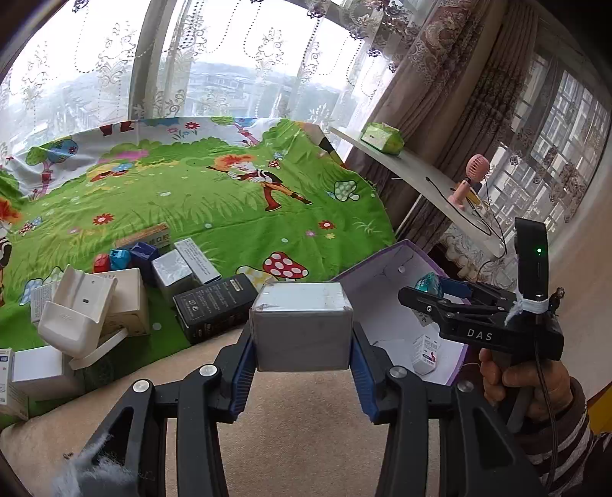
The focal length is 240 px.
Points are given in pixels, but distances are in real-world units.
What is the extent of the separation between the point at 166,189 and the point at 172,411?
421 millimetres

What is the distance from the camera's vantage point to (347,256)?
1.273 feet

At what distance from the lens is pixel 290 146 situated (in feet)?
1.887

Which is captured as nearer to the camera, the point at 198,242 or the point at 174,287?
the point at 174,287

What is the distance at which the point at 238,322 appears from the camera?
0.238 m

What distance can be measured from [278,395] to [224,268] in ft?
0.642

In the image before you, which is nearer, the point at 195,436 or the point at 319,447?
the point at 195,436

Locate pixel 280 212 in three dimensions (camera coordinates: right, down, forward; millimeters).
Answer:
(-38, -95, 422)

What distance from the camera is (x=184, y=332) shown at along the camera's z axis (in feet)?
0.687

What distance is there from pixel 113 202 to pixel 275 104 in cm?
61.3

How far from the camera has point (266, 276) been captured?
310mm

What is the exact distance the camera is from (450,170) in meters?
1.216

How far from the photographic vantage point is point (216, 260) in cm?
30.1

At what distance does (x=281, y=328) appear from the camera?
0.100 m

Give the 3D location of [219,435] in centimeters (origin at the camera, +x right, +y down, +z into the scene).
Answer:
(-4.8, 10.0, 10.6)

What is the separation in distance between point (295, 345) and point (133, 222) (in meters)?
0.338

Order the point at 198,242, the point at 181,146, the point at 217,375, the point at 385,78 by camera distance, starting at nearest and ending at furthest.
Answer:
the point at 217,375
the point at 198,242
the point at 181,146
the point at 385,78
